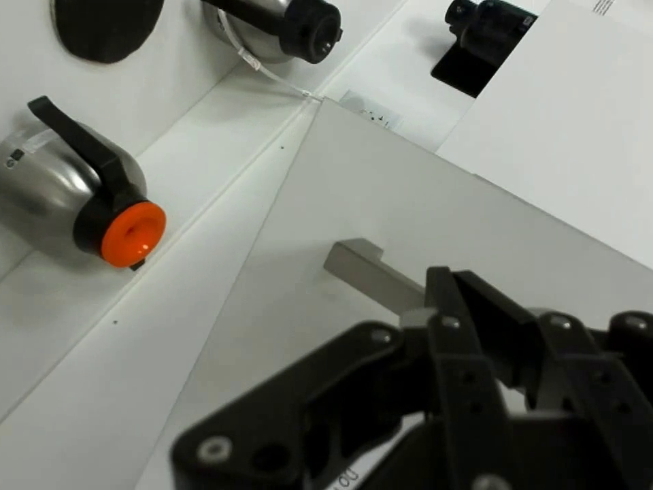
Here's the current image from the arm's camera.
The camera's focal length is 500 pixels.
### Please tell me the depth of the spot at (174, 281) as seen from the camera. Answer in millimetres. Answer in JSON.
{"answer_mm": 765}

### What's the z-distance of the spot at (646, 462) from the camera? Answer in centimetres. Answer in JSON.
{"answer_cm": 7.0}

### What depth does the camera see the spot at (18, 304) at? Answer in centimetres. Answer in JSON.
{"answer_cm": 74.7}

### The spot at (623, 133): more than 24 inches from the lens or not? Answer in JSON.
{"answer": false}

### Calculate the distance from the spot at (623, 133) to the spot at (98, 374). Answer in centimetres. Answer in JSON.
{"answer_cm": 71.0}

